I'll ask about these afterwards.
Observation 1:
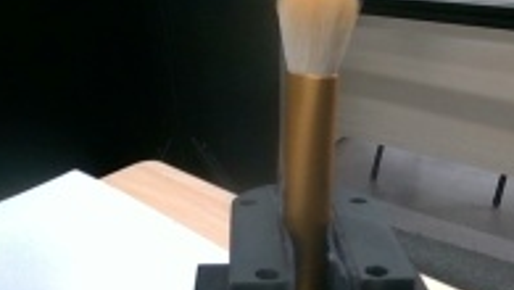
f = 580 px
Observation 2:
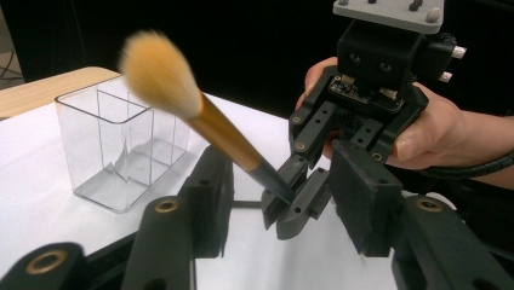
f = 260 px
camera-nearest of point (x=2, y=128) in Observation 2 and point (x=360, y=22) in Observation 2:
Point (x=360, y=22) in Observation 2.
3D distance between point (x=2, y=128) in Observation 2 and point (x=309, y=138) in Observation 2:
0.4 metres.
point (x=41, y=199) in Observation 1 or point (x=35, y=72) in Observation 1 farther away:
Point (x=35, y=72) in Observation 1.
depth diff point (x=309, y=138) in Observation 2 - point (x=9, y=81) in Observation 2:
-1.2 metres.
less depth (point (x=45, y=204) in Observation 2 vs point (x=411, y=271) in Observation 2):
Point (x=411, y=271) in Observation 2.
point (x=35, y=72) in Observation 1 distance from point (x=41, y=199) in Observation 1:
0.8 metres.
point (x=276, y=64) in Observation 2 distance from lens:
0.8 metres.
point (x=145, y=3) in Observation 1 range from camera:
1.5 metres.
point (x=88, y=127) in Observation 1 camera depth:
1.5 metres.
